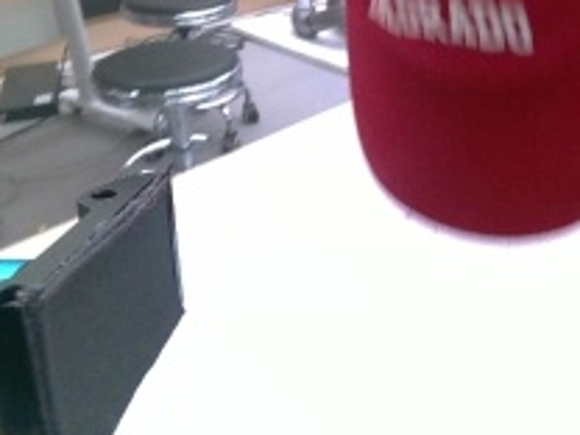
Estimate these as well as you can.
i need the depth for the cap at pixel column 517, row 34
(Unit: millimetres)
~199 mm
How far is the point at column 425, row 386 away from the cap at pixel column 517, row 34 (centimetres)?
~18.9 cm
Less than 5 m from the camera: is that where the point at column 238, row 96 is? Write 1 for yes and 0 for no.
1
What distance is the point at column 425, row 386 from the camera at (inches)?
~12.3 in
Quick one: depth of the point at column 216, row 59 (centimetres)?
~135.0 cm
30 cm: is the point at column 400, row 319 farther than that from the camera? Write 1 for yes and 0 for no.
1
